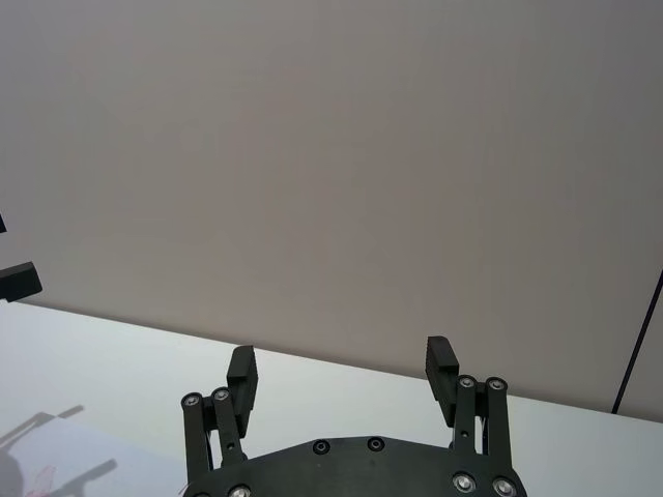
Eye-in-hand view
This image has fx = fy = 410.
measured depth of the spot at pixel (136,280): 53.4 cm
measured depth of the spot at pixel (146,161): 48.0 cm
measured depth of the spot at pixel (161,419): 36.5 cm
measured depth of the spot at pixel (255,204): 46.3 cm
